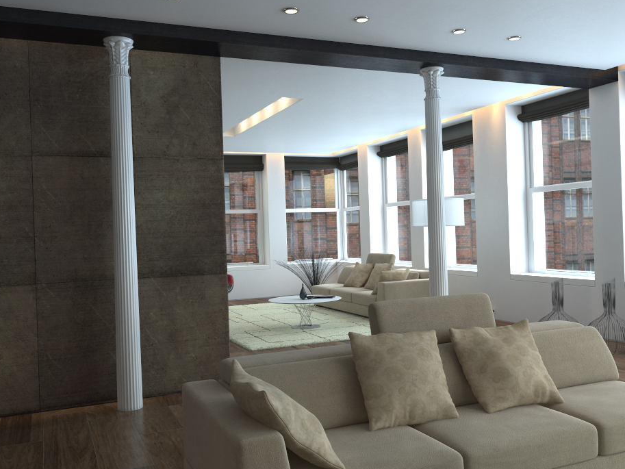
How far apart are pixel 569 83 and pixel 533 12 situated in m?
2.32

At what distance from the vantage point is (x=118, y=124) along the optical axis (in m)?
4.69

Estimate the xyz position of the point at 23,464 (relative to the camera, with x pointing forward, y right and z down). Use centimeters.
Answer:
(363, -173, 138)

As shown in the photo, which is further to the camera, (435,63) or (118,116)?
(435,63)

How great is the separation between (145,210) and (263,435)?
3191 mm

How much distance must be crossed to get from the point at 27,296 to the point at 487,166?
636 centimetres

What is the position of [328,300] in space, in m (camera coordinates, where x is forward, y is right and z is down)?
(8.14, 0.22, 0.89)

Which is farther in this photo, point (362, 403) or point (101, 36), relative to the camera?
point (101, 36)

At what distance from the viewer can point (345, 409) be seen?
9.72 feet

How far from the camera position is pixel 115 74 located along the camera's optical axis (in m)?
4.68

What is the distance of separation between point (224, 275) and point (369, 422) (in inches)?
107

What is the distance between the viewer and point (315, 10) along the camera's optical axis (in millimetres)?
4548

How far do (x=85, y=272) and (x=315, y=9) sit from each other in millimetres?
2733

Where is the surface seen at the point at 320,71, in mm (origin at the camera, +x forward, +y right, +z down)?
(6285, 78, -1688)

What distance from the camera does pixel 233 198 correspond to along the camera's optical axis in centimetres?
1277

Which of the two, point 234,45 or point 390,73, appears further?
point 390,73

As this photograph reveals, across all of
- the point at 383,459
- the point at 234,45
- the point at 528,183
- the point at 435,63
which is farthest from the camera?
the point at 528,183

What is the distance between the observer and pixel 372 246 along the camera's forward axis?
39.1ft

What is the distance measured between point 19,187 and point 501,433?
3868 mm

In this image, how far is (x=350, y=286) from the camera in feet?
34.3

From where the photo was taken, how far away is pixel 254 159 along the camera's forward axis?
12.8m

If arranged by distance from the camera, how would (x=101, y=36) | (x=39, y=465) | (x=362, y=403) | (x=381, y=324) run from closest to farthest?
(x=362, y=403)
(x=381, y=324)
(x=39, y=465)
(x=101, y=36)

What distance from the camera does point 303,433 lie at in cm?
238
